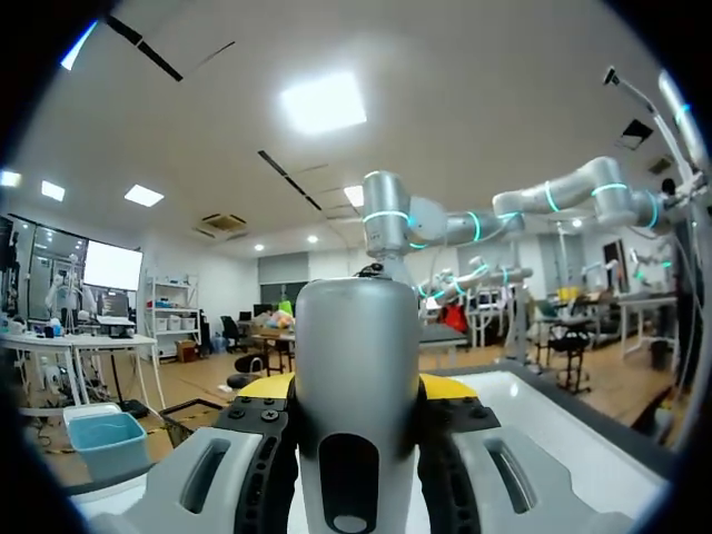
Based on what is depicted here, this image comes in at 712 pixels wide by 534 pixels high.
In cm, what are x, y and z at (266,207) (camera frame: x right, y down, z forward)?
(-150.8, -108.0, 342.0)

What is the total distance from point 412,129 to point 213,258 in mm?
4884

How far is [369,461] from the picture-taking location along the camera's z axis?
6.3cm

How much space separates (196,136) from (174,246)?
123.51 inches

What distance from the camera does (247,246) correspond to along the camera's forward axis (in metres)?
4.952

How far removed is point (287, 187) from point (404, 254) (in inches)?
115.23

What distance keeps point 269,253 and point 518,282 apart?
5.303 m

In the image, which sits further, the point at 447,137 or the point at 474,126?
the point at 447,137

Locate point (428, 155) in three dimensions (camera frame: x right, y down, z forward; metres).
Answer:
(0.784, -1.404, 2.417)

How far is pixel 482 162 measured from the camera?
245.8cm

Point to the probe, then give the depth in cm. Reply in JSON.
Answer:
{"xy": [356, 333], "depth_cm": 7.5}

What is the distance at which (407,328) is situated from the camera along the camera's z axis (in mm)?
82

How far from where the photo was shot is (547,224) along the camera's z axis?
382.4cm

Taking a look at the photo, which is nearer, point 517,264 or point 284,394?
point 284,394

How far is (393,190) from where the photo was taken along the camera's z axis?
48.1 cm

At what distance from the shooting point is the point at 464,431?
55 millimetres

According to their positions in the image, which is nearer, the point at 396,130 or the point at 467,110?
the point at 467,110

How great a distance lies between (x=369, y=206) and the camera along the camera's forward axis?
49.0cm
